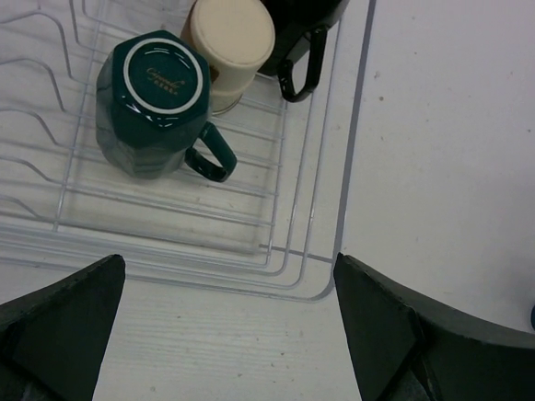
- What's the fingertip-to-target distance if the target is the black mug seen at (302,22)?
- My estimate: 9.3 in.
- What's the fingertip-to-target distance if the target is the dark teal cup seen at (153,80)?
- My estimate: 5.3 in.
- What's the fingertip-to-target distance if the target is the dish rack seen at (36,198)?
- My estimate: 9.6 in.
